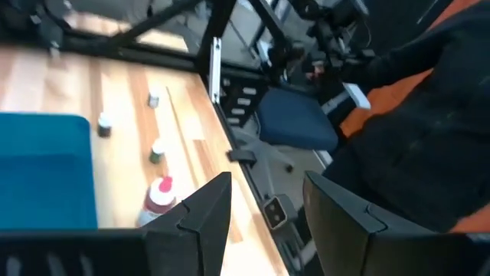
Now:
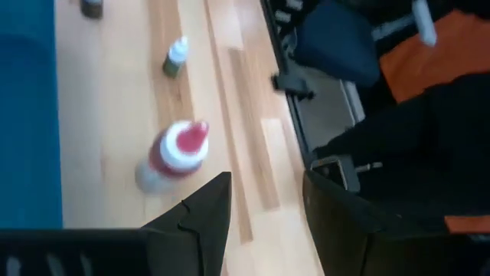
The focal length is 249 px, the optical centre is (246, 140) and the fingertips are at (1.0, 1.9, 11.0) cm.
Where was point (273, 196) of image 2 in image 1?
[238, 234]
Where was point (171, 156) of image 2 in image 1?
[156, 197]
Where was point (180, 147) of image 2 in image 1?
[161, 190]
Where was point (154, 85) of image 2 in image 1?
[144, 170]
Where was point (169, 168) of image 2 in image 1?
[156, 205]
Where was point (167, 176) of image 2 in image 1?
[154, 212]
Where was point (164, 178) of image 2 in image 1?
[153, 214]
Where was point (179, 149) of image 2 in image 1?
[161, 192]
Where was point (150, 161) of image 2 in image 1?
[144, 207]
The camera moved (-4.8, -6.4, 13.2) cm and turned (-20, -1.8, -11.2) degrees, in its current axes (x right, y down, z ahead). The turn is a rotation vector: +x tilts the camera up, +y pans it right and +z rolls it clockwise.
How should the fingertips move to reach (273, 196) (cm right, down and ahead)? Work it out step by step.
Same point in image 1: (238, 234)
Lens distortion: small
With the camera's turn undone = (238, 234) rotated by (20, 1.8, 11.2) degrees = (237, 141)
Parallax in y = 141 - 196 = -55 px
Pixels from centre = 141 - 140 = 1 px
Depth = (focal length · move down - pixels from centre · move ahead) / parallax = (249 · (-6.4) - 1 · 13.2) / (-55) = (-1593.6 - 13.2) / (-55) = -1606.8 / (-55) = 29.2 cm
Right of the camera = (x - centre x) · depth / focal length = (273 - 246) · 29.2 / 249 = 3.2 cm
Down from the camera = (y - centre y) · depth / focal length = (196 - 140) · 29.2 / 249 = 6.6 cm
From the fingertips = (right, down, depth) - fingertips = (3.2, 6.6, 29.2) - (1.0, 1.9, 11.0) = (2.2, 4.7, 18.2) cm
Between the fingers? no
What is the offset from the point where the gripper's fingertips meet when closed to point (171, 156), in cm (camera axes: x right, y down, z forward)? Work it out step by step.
Same point in image 1: (156, 197)
Lens distortion: small
With the camera's turn undone = (156, 197) rotated by (20, 1.8, 11.2) degrees = (165, 92)
Parallax in y = 92 - 156 = -64 px
Pixels from centre = 92 - 140 = -48 px
Depth = (focal length · move down - pixels from centre · move ahead) / parallax = (249 · (-6.4) - (-48) · 13.2) / (-64) = (-1593.6 - (-633.6)) / (-64) = -960 / (-64) = 15.0 cm
Right of the camera = (x - centre x) · depth / focal length = (171 - 246) · 15.0 / 249 = -4.5 cm
Down from the camera = (y - centre y) · depth / focal length = (156 - 140) · 15.0 / 249 = 1.0 cm
From the fingertips = (right, down, depth) - fingertips = (-4.5, 1.0, 15.0) - (1.0, 1.9, 11.0) = (-5.5, -0.9, 4.0) cm
Between the fingers? no
